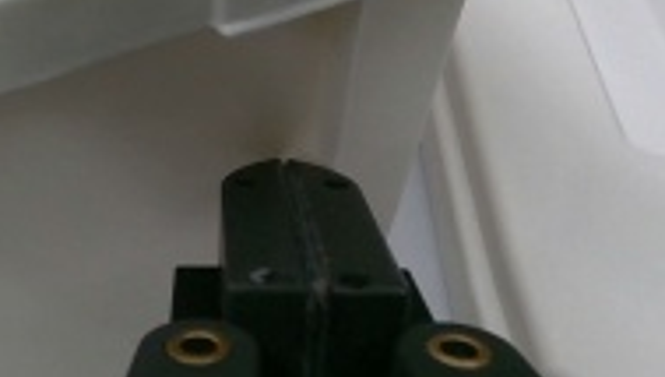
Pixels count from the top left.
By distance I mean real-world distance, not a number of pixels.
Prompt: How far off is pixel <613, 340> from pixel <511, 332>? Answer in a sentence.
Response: The straight-line distance between pixel <511, 332> and pixel <613, 340> is 0.7 inches.

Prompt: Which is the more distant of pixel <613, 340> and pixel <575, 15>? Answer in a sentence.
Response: Comparing pixel <575, 15> and pixel <613, 340>, the more distant object is pixel <575, 15>.

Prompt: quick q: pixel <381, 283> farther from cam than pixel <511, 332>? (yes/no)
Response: No

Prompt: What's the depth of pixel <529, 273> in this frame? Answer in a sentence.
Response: Seen from the camera, pixel <529, 273> lies at a depth of 6.5 inches.

